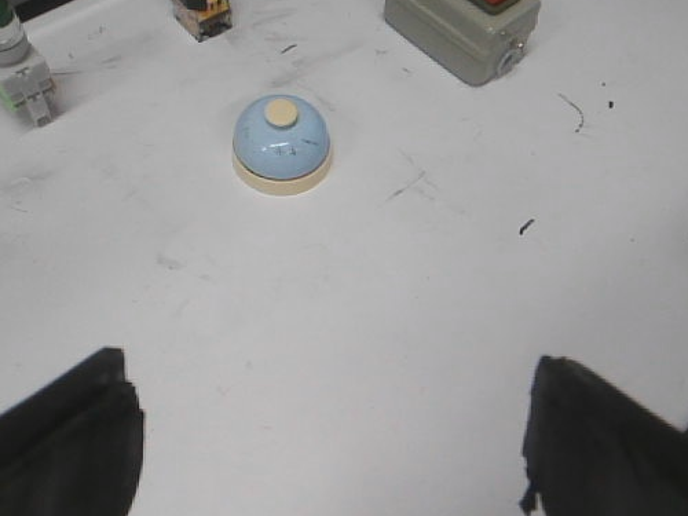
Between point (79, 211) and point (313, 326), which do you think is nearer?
point (313, 326)

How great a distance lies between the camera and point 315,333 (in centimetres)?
37.4

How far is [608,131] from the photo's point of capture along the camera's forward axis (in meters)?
0.471

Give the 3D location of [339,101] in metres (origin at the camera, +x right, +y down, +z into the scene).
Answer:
(-0.003, -0.109, 0.465)

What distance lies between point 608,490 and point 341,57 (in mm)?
437

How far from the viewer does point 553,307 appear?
1.295 feet

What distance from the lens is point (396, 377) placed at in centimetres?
36.5

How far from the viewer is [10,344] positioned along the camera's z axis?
35.8cm

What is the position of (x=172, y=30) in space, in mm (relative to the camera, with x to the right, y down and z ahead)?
(-124, -164, 488)

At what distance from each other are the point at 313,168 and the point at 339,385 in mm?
135

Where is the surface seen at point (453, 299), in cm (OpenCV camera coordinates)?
(6.4, 2.4, 39.2)

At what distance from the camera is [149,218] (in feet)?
1.328

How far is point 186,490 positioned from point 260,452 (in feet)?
0.128

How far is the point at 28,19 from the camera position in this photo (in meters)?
0.481

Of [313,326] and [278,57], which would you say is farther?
[278,57]

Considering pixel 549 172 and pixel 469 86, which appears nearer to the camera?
pixel 549 172

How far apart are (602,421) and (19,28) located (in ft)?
1.304

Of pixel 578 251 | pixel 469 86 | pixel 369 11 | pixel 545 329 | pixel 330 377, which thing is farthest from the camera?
pixel 369 11

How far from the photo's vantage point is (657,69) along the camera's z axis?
0.507m

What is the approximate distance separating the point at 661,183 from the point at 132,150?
346mm

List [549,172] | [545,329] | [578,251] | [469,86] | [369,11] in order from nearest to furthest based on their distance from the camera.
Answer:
1. [545,329]
2. [578,251]
3. [549,172]
4. [469,86]
5. [369,11]

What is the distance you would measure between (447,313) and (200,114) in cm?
21.0

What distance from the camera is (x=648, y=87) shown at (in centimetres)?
49.6
